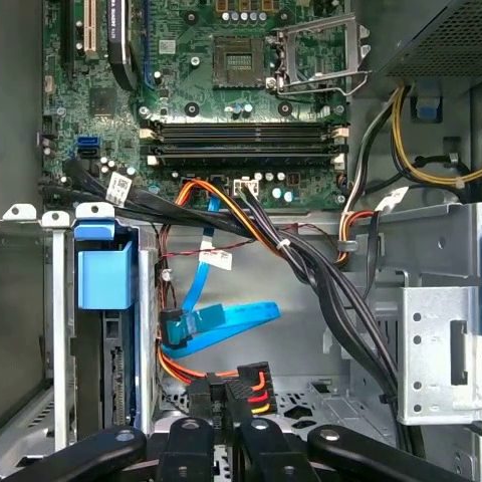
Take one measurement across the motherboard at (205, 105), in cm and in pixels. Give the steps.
Actual size ≈ 24.3 cm
Endpoints: (44, 105), (346, 105)
Size in pixels = 346 − 44 = 302 px
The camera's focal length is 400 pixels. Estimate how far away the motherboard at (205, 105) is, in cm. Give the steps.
Depth = focal length × actual size ÷ size in pixels = 400 × 24.3 ÷ 302 = 32.2 cm
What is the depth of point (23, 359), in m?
0.280
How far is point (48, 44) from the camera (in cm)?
32.0
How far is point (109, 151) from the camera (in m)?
0.319
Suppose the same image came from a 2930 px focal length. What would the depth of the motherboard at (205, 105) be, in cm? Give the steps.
Depth = focal length × actual size ÷ size in pixels = 2930 × 24.3 ÷ 302 = 235.8 cm
